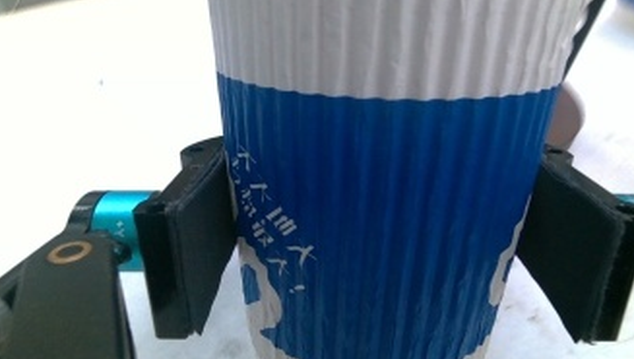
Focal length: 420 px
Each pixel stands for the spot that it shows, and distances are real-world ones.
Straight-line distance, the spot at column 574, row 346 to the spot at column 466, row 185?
10.3 cm.
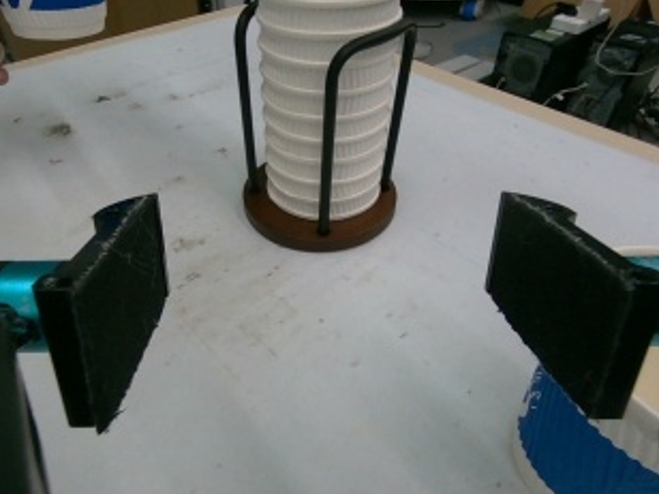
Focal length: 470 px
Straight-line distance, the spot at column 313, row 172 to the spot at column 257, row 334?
10.0 cm.
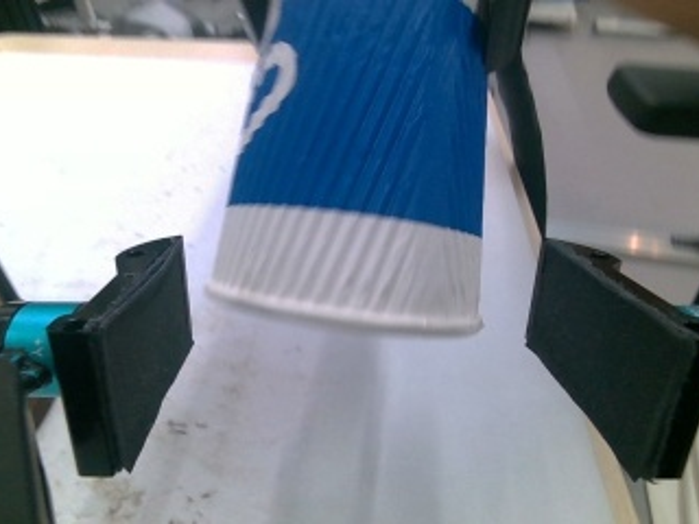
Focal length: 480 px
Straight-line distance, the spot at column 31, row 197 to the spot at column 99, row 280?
10.1 cm.
